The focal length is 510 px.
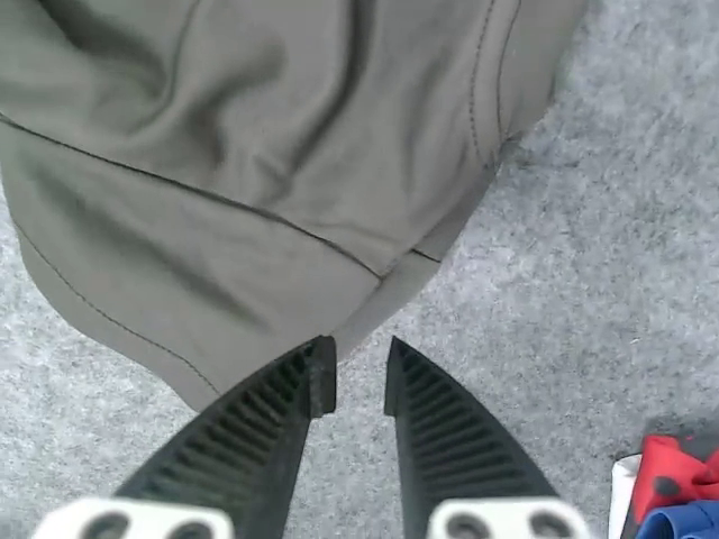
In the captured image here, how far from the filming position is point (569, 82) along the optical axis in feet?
0.589

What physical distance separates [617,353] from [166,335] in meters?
0.190

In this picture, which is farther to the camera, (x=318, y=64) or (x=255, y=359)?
(x=255, y=359)

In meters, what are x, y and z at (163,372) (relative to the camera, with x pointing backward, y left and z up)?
(-0.214, 0.087, -0.043)

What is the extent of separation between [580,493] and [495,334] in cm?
9.9

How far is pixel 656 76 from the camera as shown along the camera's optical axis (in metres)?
0.180

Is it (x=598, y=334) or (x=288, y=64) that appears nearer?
(x=288, y=64)

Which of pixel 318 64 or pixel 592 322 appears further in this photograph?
pixel 592 322

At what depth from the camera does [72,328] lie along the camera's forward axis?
0.206m

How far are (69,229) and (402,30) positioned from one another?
5.61 inches

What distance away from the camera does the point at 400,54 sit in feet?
0.574

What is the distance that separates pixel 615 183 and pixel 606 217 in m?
0.013

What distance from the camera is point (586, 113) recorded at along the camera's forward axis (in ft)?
0.602

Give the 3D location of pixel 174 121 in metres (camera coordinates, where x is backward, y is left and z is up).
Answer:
(-0.180, 0.069, 0.053)

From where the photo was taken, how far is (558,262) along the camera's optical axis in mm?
202

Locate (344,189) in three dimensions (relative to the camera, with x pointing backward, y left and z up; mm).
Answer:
(-190, 10, 31)

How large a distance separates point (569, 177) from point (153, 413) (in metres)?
0.197

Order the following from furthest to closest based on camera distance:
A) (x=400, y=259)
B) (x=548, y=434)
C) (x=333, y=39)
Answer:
(x=548, y=434), (x=400, y=259), (x=333, y=39)

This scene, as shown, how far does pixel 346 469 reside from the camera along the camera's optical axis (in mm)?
235

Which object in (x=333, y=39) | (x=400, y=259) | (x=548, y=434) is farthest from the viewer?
(x=548, y=434)

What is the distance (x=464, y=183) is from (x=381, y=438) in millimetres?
119

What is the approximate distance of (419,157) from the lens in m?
0.187

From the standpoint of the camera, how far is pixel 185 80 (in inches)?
6.92
